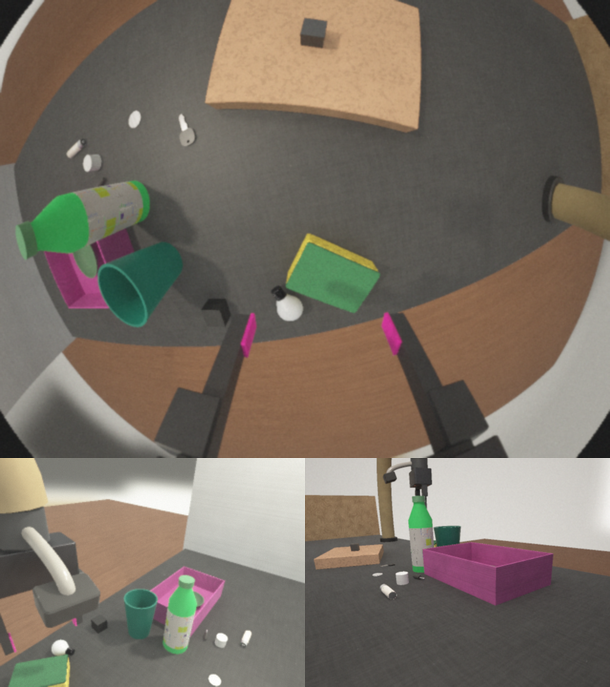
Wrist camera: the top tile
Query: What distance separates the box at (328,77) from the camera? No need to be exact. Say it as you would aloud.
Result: Seven inches.
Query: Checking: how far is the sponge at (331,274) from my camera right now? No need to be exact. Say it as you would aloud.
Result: Nine inches.
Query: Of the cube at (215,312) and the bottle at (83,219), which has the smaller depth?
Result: The bottle.
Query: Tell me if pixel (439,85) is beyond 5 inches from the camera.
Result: Yes.
